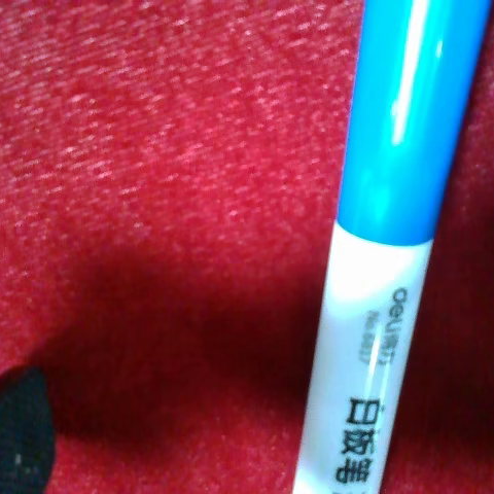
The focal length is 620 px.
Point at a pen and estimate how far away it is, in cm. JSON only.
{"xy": [419, 46], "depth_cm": 8.0}
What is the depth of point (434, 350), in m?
0.115
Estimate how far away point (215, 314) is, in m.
0.113
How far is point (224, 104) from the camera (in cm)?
9.7
